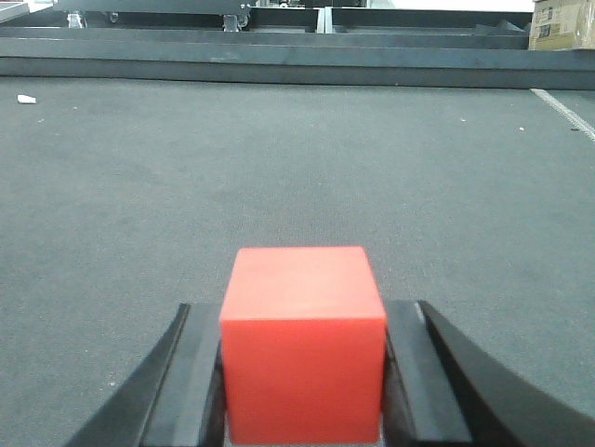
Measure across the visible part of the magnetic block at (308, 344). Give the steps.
True size ~ 3.6 cm
Opposite edges: (221, 346), (386, 344)
Size in pixels = sqrt((386 - 221)**2 + (346 - 344)**2) = 165 px
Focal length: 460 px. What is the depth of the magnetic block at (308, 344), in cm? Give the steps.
Depth = focal length * true size / size in pixels = 460 * 3.6 / 165 = 10.0 cm
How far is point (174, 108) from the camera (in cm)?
86.0
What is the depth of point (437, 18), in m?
1.548
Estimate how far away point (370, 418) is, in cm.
10.7
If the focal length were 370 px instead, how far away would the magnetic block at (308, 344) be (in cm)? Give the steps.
Depth = focal length * true size / size in pixels = 370 * 3.6 / 165 = 8.1 cm
